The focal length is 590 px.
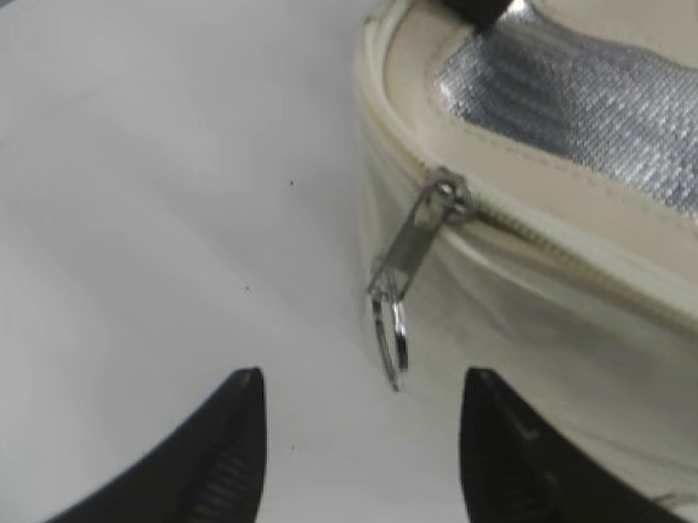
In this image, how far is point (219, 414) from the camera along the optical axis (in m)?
0.10

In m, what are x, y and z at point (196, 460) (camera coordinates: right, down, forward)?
(-0.021, 0.027, 0.083)

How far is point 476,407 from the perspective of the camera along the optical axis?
0.11 m

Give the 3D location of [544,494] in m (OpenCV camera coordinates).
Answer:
(0.025, 0.029, 0.076)

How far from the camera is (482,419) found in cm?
10.2

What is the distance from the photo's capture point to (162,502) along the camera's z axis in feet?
0.24

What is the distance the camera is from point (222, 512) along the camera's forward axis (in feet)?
0.29

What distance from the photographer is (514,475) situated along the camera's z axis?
0.09m

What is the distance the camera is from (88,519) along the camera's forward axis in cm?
6.9

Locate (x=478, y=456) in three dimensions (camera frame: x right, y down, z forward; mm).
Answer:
(23, 34, 105)

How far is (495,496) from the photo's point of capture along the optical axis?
96 millimetres

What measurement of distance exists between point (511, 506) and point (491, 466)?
1.0cm

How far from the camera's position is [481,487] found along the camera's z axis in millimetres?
104
